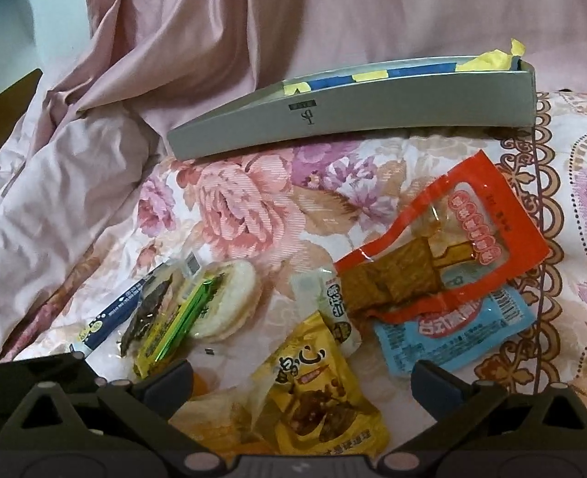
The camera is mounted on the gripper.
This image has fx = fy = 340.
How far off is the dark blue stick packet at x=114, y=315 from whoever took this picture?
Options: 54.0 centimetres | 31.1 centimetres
31.1 centimetres

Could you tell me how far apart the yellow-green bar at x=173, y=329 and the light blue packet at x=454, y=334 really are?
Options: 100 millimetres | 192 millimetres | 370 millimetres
192 millimetres

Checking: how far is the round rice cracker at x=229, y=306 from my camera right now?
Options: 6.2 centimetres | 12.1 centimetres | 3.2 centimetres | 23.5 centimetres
23.5 centimetres

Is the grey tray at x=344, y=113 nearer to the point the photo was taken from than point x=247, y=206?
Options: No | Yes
Yes

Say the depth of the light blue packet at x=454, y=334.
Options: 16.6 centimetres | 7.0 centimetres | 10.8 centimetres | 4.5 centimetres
16.6 centimetres

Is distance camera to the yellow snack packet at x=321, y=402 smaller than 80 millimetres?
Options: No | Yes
No

